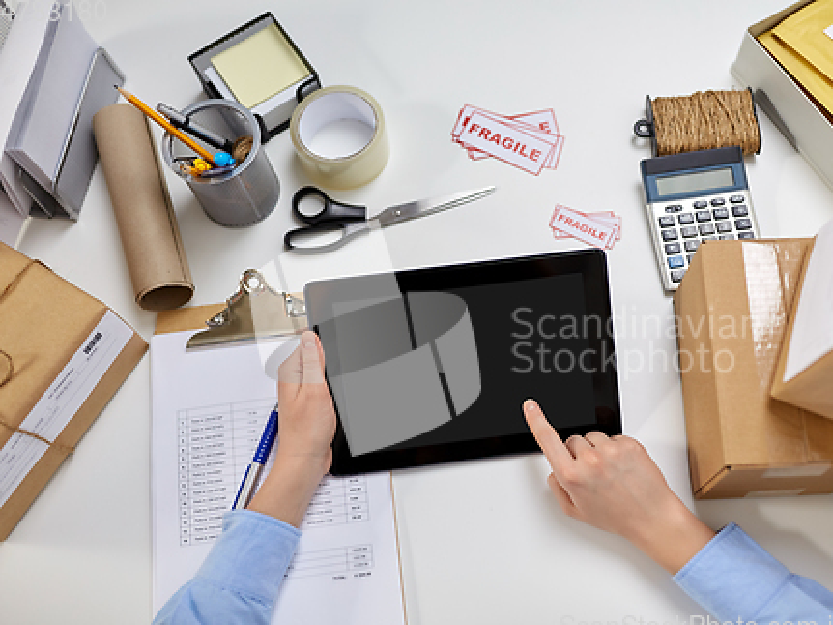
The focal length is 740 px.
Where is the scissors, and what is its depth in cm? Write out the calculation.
Position in the image: (360, 217)
Edges: (287, 233), (495, 188)
Apparent span = sqrt((495 - 287)^2 + (233 - 188)^2) = 213 px
True span: about 18.8 cm
Depth = focal length * true span / apparent span = 740 * 18.8 / 213 = 65.3 cm
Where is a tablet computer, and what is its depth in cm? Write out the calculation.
Position in the image: (464, 358)
Edges: (329, 378), (611, 335)
Apparent span = sqrt((611 - 329)^2 + (378 - 335)^2) = 285 px
True span: about 23.2 cm
Depth = focal length * true span / apparent span = 740 * 23.2 / 285 = 60.2 cm
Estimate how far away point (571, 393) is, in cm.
59.5
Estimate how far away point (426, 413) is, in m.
0.597
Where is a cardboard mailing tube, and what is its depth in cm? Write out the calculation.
Position in the image: (142, 209)
Edges: (114, 105), (171, 308)
Apparent span = sqrt((171 - 114)^2 + (308 - 105)^2) = 211 px
True span: about 18.0 cm
Depth = focal length * true span / apparent span = 740 * 18.0 / 211 = 63.1 cm
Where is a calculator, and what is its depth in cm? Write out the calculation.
Position in the image: (696, 206)
Edges: (661, 279), (733, 146)
Apparent span = sqrt((733 - 661)^2 + (279 - 146)^2) = 151 px
True span: about 13.1 cm
Depth = focal length * true span / apparent span = 740 * 13.1 / 151 = 64.2 cm
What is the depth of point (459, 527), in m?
0.595
